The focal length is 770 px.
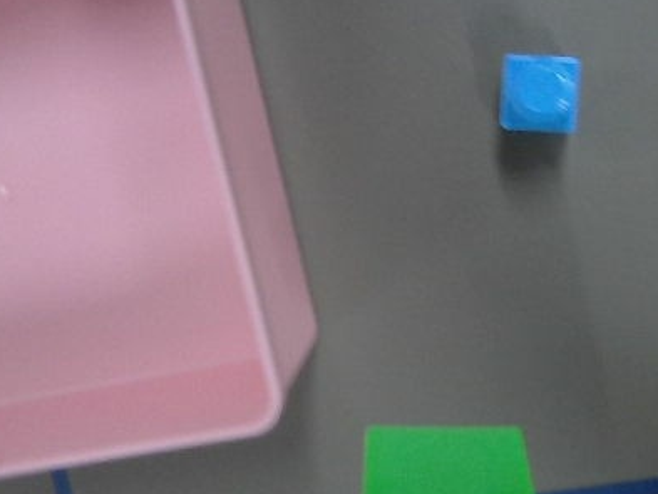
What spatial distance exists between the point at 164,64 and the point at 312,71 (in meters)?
0.079

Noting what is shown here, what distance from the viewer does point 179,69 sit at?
405 mm

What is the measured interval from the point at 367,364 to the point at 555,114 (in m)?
0.162

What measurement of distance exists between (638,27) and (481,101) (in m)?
0.080

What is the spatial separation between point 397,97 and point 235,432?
7.02 inches

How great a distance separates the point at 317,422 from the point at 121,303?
0.124 meters

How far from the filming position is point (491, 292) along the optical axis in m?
0.381

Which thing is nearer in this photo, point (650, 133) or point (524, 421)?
point (650, 133)

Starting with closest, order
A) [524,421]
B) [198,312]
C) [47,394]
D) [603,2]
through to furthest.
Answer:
1. [603,2]
2. [524,421]
3. [198,312]
4. [47,394]

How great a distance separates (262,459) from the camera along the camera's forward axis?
1.376 ft

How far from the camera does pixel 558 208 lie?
0.369m

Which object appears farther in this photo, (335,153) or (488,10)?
(335,153)

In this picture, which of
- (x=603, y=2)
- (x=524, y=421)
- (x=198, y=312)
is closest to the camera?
(x=603, y=2)

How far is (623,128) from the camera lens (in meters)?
0.357

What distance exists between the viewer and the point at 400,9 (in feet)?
1.234

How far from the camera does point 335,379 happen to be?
40.5 cm

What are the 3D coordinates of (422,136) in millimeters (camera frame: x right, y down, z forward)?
(46, -55, 380)

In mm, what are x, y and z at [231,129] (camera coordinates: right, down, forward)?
(-40, -49, 324)

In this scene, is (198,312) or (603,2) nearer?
(603,2)

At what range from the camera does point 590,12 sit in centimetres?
35.5

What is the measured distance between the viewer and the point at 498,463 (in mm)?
147

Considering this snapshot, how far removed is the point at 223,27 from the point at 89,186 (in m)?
0.128

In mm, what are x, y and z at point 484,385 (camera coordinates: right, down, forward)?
(78, 70, 386)
